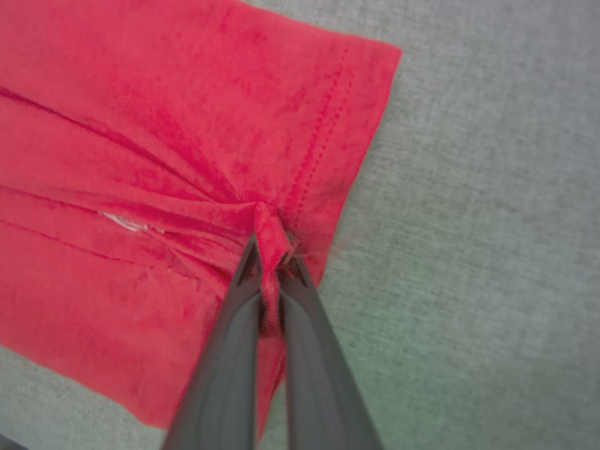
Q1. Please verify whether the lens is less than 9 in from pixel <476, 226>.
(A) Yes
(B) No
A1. A

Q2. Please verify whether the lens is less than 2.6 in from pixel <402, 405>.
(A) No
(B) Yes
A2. A

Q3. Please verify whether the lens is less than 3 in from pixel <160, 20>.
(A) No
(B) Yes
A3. A

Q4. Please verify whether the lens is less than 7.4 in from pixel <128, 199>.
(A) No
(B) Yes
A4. B

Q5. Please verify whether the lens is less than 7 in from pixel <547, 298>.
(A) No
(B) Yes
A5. B

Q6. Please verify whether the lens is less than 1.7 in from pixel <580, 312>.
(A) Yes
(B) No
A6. B

